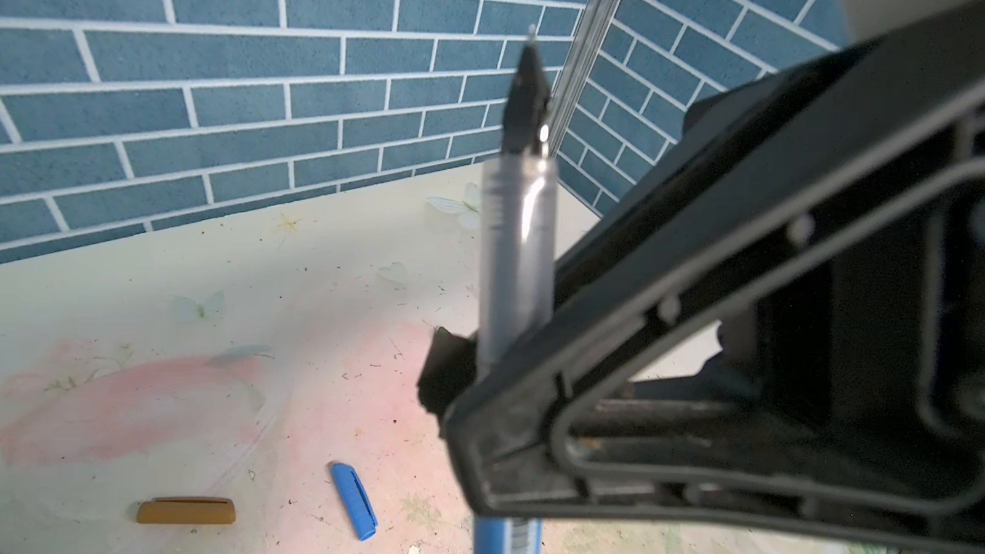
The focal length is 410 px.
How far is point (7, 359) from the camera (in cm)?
32.0
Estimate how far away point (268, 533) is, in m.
0.299
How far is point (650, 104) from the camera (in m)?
0.647
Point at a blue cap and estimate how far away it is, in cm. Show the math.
Position in the image: (354, 502)
Endpoints: (339, 462), (371, 536)
Apparent size = √((371 − 339)² + (536 − 462)²) = 81 px
Actual size ≈ 6.0 cm
Distance from the camera = focal length × actual size / apparent size = 410 × 6.0 / 81 = 30.4 cm
